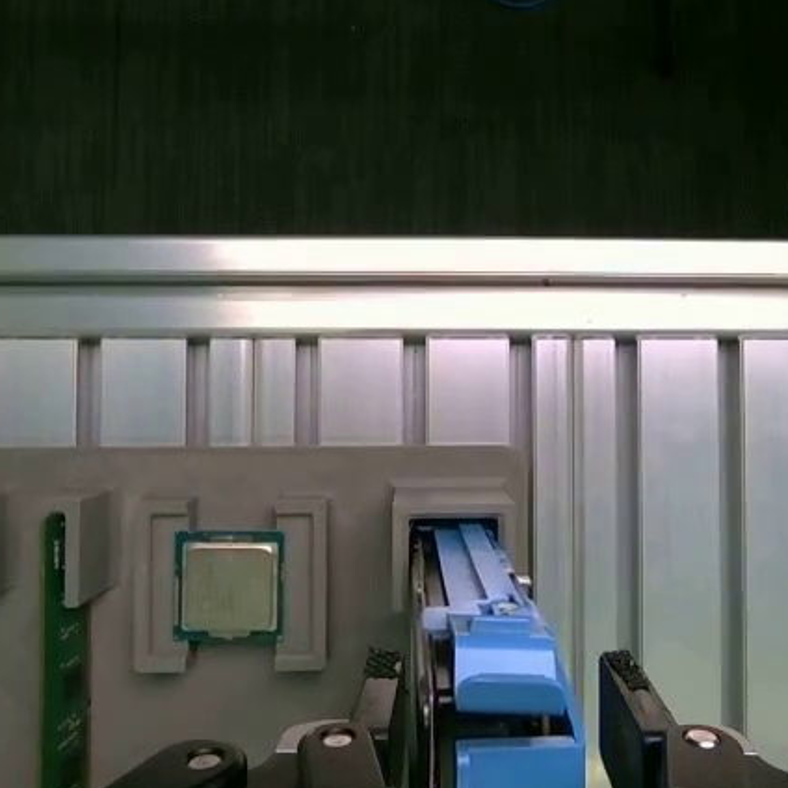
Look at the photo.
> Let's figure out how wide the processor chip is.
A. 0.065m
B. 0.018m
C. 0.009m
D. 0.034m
D. 0.034m
